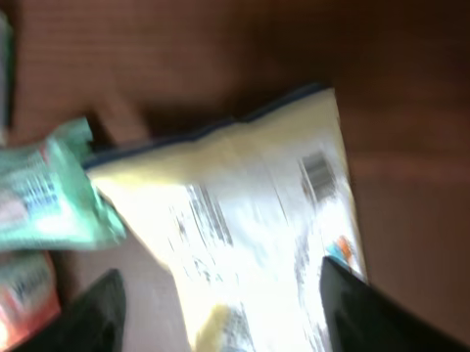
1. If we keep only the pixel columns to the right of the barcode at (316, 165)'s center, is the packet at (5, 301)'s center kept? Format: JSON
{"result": "no"}
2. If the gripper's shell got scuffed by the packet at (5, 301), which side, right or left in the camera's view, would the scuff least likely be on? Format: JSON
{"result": "right"}
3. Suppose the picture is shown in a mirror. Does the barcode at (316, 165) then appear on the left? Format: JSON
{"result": "yes"}
